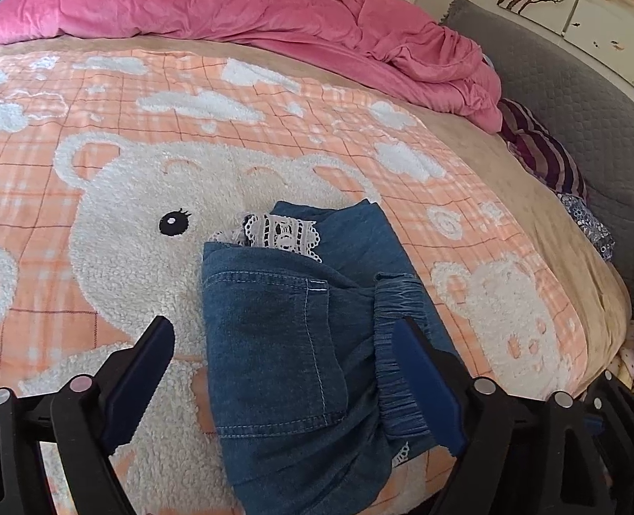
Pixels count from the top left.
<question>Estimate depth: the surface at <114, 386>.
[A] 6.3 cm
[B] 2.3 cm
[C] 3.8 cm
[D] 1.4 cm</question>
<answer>A</answer>
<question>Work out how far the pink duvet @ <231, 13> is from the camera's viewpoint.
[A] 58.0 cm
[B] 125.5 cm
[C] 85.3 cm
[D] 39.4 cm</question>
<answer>A</answer>
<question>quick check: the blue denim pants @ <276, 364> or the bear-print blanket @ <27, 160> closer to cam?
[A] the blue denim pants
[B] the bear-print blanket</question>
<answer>A</answer>
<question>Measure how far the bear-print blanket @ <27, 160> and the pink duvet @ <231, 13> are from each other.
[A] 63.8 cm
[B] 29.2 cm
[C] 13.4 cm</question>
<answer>A</answer>
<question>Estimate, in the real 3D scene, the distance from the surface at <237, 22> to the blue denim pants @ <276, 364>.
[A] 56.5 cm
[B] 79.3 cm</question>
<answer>B</answer>
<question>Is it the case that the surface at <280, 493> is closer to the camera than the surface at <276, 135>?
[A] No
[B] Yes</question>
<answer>B</answer>
